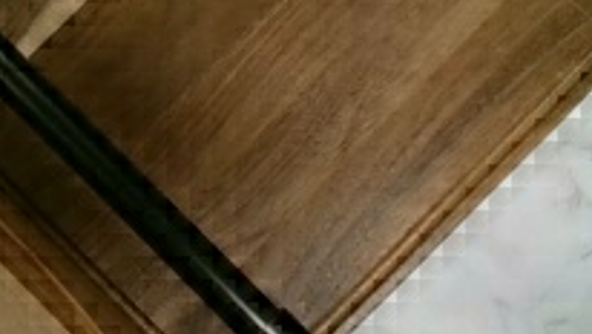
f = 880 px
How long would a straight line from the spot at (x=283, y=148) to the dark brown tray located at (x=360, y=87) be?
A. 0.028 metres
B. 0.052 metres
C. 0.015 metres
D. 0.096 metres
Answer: B
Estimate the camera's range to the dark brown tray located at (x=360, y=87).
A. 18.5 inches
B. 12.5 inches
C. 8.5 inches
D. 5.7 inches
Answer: A
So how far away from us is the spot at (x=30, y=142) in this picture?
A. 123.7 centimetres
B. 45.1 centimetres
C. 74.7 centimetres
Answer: B
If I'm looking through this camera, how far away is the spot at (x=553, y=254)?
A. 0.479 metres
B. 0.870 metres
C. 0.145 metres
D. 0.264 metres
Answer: A
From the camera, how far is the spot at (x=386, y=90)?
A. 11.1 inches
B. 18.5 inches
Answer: B
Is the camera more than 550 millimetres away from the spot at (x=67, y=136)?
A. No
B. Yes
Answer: A
